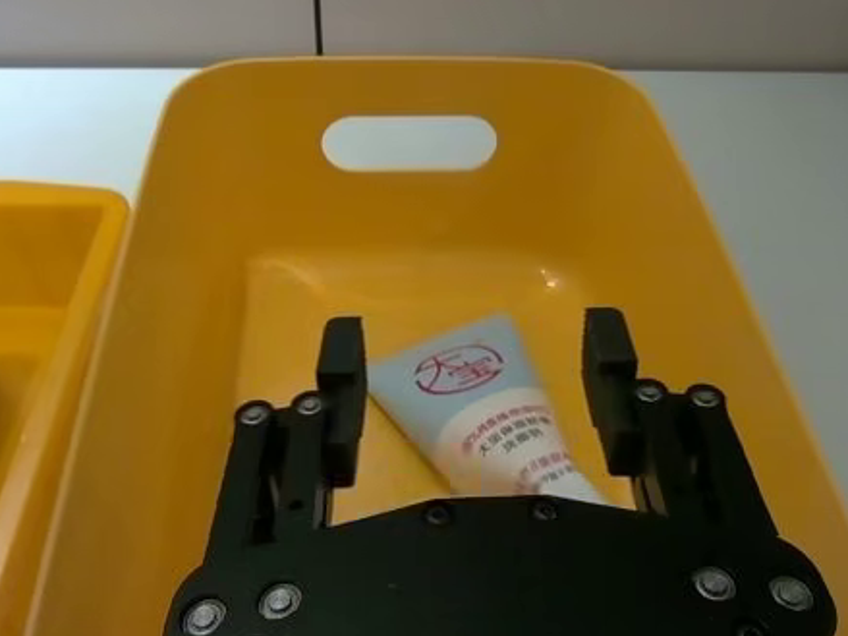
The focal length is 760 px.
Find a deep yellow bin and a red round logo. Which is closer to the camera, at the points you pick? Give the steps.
Deep yellow bin: at (259, 242), depth ≈ 38.3 cm
Red round logo: at (464, 368), depth ≈ 32.7 cm
Comparison: 32.7 < 38.3
Answer: red round logo
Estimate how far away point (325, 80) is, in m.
0.321
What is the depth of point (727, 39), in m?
0.524
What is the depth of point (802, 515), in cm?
21.6
